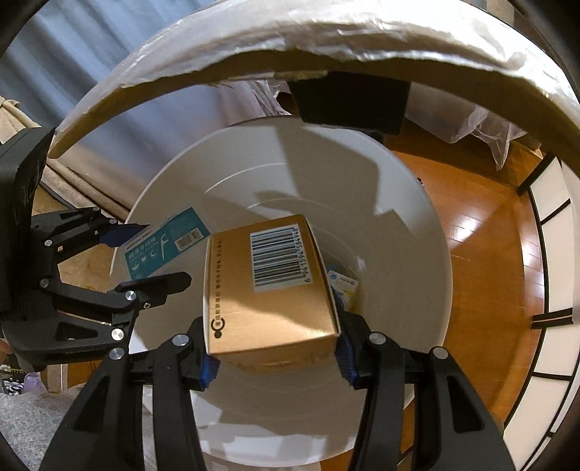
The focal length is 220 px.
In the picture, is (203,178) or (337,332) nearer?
(337,332)

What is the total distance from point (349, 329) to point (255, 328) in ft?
0.11

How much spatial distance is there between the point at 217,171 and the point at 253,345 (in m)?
0.16

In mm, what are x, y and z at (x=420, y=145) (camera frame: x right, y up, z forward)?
(730, 523, 913)

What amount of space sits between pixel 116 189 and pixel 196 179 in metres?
0.64

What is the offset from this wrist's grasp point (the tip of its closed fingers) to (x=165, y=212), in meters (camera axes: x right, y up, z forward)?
(-0.101, 0.065, 0.046)

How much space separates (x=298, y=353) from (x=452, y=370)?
0.184 feet

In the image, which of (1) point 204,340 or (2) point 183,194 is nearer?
(1) point 204,340

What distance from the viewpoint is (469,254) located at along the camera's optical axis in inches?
32.75

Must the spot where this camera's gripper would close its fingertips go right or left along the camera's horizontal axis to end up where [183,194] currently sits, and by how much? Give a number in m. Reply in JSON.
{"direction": "left", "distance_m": 0.087}

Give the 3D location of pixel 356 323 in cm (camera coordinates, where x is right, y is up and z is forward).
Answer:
(3.0, -3.1, 8.0)

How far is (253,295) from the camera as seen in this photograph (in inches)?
2.98

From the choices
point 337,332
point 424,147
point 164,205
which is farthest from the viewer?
point 424,147

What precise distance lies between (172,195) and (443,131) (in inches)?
27.52

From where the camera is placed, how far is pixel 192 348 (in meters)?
0.07

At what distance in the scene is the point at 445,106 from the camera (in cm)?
38.8

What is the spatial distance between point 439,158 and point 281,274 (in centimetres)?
127.3

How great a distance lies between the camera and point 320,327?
0.07m

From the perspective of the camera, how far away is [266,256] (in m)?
0.08

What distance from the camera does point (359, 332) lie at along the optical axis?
0.07m

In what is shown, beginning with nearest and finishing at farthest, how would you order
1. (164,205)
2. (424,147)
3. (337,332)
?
(337,332)
(164,205)
(424,147)

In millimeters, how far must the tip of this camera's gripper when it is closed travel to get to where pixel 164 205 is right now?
133

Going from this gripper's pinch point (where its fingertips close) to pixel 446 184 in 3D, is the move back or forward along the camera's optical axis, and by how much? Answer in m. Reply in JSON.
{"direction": "forward", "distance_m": 0.842}

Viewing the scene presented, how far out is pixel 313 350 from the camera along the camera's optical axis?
7.4 centimetres

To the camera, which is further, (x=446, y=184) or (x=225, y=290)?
(x=446, y=184)

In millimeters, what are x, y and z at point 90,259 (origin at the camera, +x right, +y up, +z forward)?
(-845, -62, 723)

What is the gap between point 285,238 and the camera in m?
0.09
